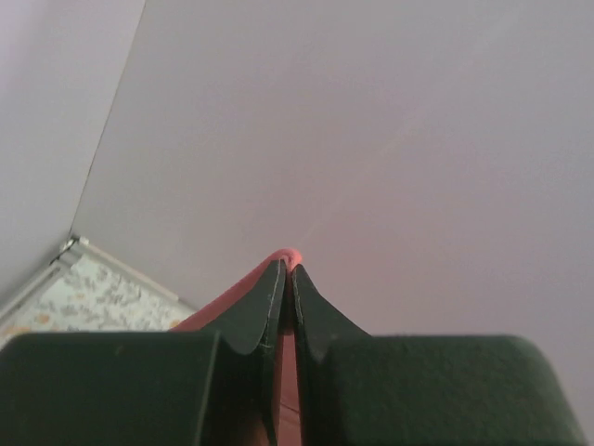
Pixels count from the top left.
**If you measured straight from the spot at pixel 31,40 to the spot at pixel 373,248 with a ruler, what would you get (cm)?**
Estimated: 53.7cm.

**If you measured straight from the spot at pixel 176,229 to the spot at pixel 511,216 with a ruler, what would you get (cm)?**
Estimated: 57.7cm.

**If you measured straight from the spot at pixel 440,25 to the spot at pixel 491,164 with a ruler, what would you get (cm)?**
Estimated: 20.8cm.

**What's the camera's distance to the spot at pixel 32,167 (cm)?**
Somewhere near 46.5cm.

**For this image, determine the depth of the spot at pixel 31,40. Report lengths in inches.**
I'd estimate 13.3in.

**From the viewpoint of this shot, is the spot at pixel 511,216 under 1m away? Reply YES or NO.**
YES

